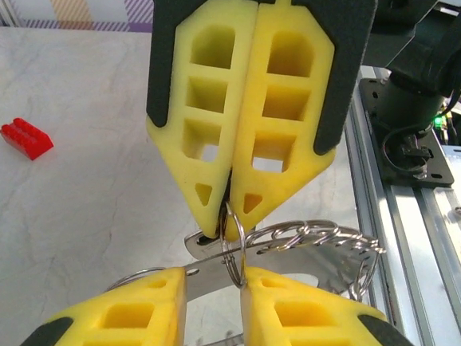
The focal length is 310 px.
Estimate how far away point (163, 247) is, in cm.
29.3
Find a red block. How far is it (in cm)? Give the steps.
Location: (21, 135)
Edge pixels: (18, 149), (34, 127)
Apparent size = √((34 - 18)² + (149 - 127)²) = 27 px
Physical size ≈ 3.3 cm
Depth = focal length × physical size / apparent size = 310 × 3.3 / 27 = 37.9 cm
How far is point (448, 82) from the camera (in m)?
0.293
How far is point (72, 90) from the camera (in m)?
0.485
